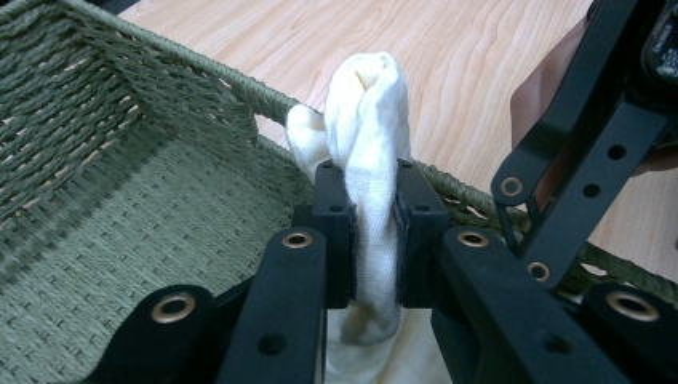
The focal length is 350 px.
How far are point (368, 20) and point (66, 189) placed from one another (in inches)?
12.79

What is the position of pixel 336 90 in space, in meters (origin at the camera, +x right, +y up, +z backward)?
(-0.001, 0.030, -0.104)

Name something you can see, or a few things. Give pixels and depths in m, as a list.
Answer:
- cloth (368,104): 0.097 m

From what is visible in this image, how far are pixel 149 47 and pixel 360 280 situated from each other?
0.174 m

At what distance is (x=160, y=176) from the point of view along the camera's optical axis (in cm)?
27.0

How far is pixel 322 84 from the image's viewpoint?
12.86 inches

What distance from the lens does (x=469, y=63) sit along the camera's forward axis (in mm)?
339

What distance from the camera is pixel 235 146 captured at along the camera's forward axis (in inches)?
9.02

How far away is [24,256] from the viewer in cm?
23.9

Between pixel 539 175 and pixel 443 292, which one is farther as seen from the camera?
pixel 539 175

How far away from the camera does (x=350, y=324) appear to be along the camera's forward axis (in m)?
0.098

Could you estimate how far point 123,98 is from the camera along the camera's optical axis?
0.276 metres

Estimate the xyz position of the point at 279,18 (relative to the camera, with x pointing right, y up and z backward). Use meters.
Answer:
(-0.066, 0.191, -0.380)

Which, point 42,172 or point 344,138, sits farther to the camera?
point 42,172

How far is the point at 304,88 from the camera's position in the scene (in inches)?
12.75

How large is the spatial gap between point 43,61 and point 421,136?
27.1cm

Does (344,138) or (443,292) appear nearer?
(443,292)

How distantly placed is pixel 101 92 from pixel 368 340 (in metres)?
0.270
